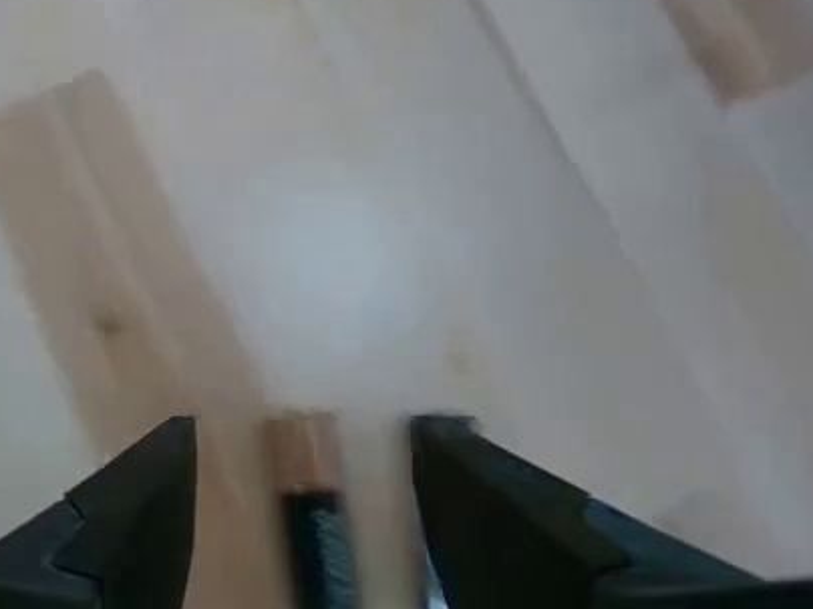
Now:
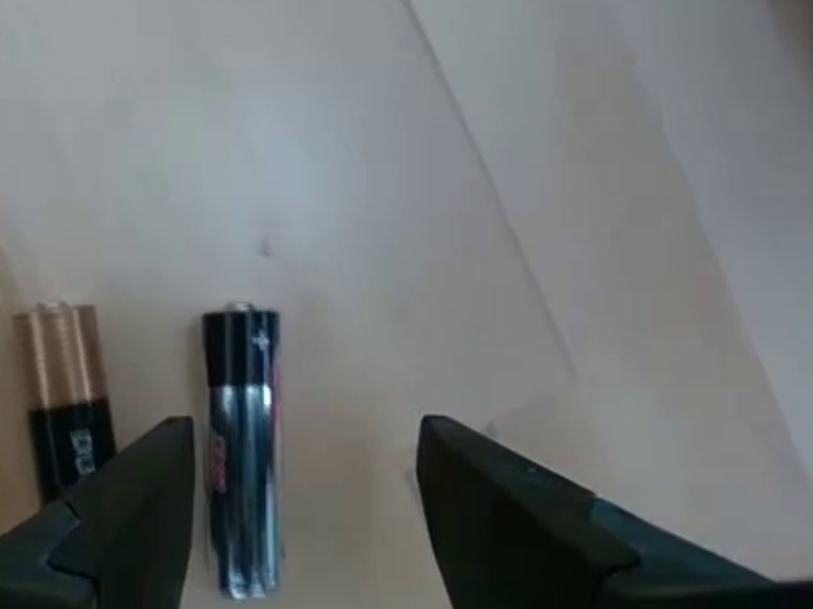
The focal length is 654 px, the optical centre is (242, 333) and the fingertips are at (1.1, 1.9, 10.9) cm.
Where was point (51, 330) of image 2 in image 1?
[294, 431]
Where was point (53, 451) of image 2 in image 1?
[297, 526]
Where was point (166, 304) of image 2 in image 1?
[383, 409]
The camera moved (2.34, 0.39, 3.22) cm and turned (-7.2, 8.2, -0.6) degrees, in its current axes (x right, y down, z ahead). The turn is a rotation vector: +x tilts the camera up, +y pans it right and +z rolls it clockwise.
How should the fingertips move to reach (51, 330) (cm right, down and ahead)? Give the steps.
Same point in image 1: (294, 431)
Lens distortion: small
With the camera's turn undone = (294, 431) rotated by (7.2, -8.2, 0.6) degrees = (199, 348)
Shift in x = 199 - 51 = 148 px
Pixels from centre = 199 - 242 = -43 px
Depth = (focal length * move right - pixels from centre * move ahead) / shift = (654 * 2.34 - (-43) * 3.22) / 148 = (1530.36 - (-138.46)) / 148 = 1668.82 / 148 = 11.3 cm
Right of the camera = (x - centre x) * depth / focal length = (51 - 242) * 11.3 / 654 = -3.3 cm
Down from the camera = (y - centre y) * depth / focal length = (330 - 333) * 11.3 / 654 = -0.1 cm
Offset = (right, down, depth) - fingertips = (-3.3, -0.1, 11.3) - (1.1, 1.9, 10.9) = (-4.4, -2.0, 0.4) cm
Would the fingertips close on that exact spot? maybe
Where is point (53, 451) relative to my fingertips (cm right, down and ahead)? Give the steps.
Same point in image 1: (297, 526)
Lens distortion: small
With the camera's turn undone = (297, 526) rotated by (7.2, -8.2, 0.6) degrees = (201, 439)
Shift in x = 201 - 53 = 148 px
Pixels from centre = 201 - 242 = -41 px
Depth = (focal length * move right - pixels from centre * move ahead) / shift = (654 * 2.34 - (-41) * 3.22) / 148 = (1530.36 - (-132.02)) / 148 = 1662.38 / 148 = 11.2 cm
Right of the camera = (x - centre x) * depth / focal length = (53 - 242) * 11.2 / 654 = -3.2 cm
Down from the camera = (y - centre y) * depth / focal length = (451 - 333) * 11.2 / 654 = 2.0 cm
Offset = (right, down, depth) - fingertips = (-3.2, 2.0, 11.2) - (1.1, 1.9, 10.9) = (-4.3, 0.1, 0.3) cm
Would the fingertips close on that exact spot? maybe
